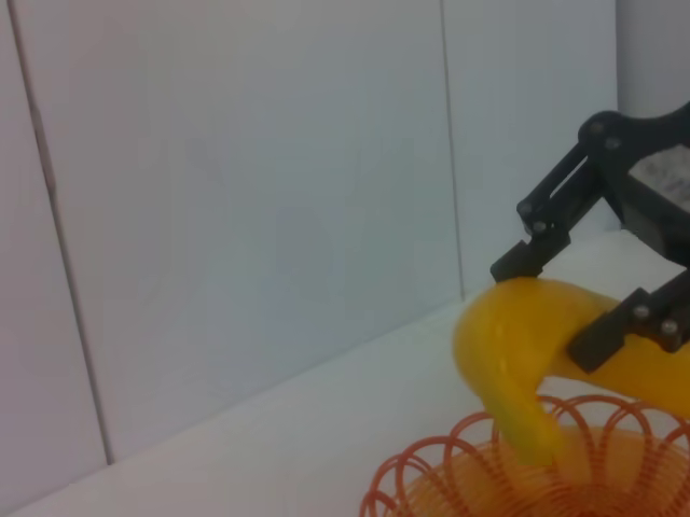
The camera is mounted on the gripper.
How far is pixel (234, 281) from where the picture was taken, in cm? Just the number.
51.8
Work out how far pixel (686, 470) is from the camera's viewpoint. (in cm) Just the number.
31.7
Is pixel (348, 35) nearer to the point the photo was taken from than pixel (26, 364)? (yes/no)
No
Depth reading at pixel (632, 19), in cm? Just the number.
85.2
Which is closer to the camera if you compare pixel (16, 15) and pixel (235, 428)?
pixel (16, 15)
What distance separates pixel (348, 35) from pixel (26, 364), in cm? Just the number.
36.1
